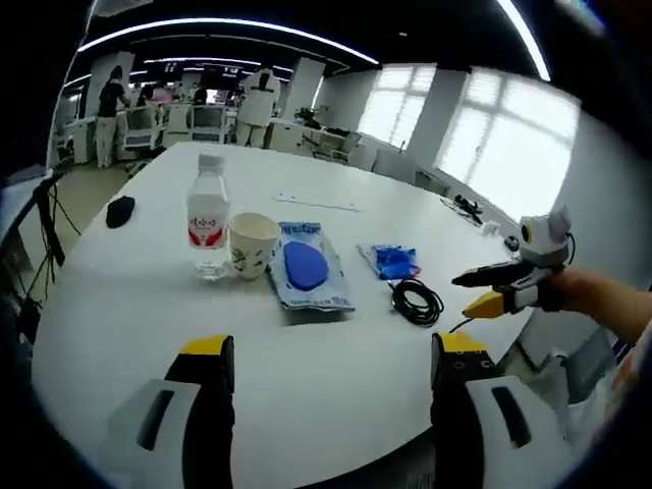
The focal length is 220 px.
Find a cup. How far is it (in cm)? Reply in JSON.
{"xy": [246, 255], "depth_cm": 26.7}
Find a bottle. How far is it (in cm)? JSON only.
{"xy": [209, 204], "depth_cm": 20.9}
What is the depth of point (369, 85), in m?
4.195
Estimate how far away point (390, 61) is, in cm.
343.6
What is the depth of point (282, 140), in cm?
298.7
